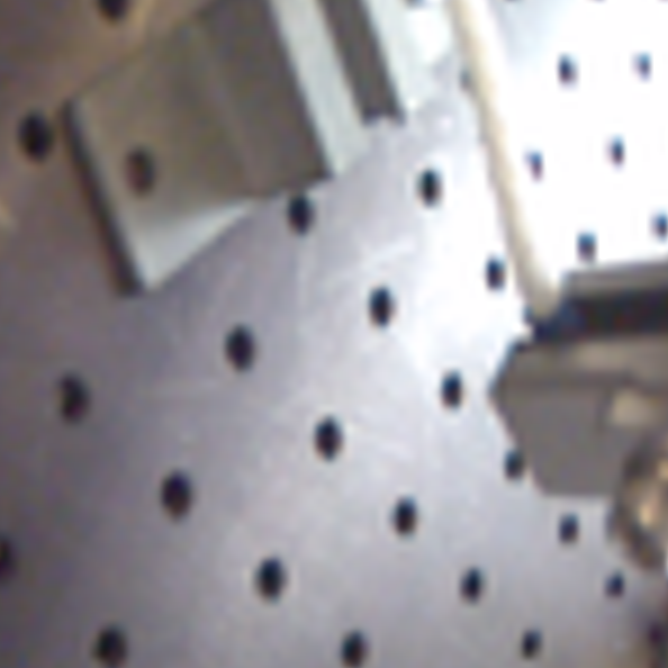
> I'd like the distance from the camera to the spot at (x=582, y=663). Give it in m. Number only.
0.237
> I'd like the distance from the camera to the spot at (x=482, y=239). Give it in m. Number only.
0.217
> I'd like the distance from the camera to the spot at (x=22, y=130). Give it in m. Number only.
0.169
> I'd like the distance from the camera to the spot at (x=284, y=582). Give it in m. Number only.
0.185
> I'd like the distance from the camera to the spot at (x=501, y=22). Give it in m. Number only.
0.222
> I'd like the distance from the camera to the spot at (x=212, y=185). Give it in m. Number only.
0.172
